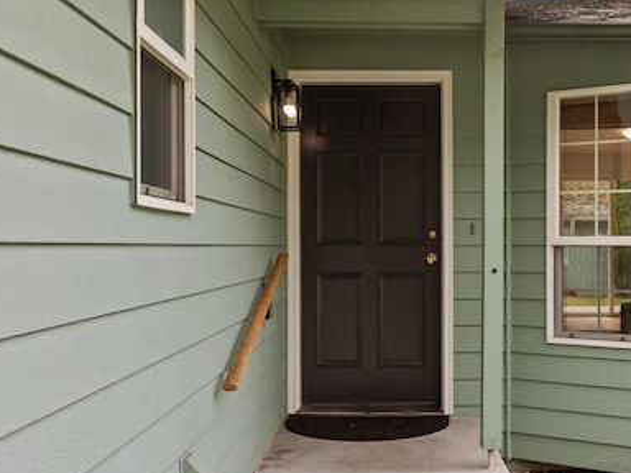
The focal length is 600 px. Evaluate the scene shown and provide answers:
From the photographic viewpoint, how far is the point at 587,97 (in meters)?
3.54

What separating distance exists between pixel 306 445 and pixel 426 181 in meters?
1.74

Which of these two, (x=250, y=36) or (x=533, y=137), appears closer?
(x=250, y=36)

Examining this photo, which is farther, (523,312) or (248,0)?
(523,312)

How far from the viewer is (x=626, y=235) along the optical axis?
3411 mm

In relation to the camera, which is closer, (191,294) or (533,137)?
(191,294)

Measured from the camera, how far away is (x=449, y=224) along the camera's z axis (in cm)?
368

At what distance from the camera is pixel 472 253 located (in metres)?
3.68

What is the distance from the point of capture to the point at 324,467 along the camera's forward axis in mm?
2919

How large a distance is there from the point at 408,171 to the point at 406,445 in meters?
1.66

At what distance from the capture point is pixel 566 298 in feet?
11.8

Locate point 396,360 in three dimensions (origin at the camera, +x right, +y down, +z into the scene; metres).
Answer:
(0.52, 0.79, 3.78)

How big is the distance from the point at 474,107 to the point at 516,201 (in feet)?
2.14

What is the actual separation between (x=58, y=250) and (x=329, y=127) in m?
2.73

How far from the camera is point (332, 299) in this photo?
382 centimetres

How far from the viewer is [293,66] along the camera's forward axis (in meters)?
3.81

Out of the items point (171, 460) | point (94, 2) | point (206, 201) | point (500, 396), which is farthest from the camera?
point (500, 396)

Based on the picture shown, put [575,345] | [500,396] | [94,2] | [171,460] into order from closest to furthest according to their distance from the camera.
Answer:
[94,2] → [171,460] → [500,396] → [575,345]

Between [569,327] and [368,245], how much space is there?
1357mm

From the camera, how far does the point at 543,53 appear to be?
3593 millimetres

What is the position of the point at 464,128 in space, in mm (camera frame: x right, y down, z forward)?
(940, -679, 3688)

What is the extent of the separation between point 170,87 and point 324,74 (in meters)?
1.93

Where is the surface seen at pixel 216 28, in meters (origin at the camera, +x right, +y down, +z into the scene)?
(-0.38, -0.81, 2.39)
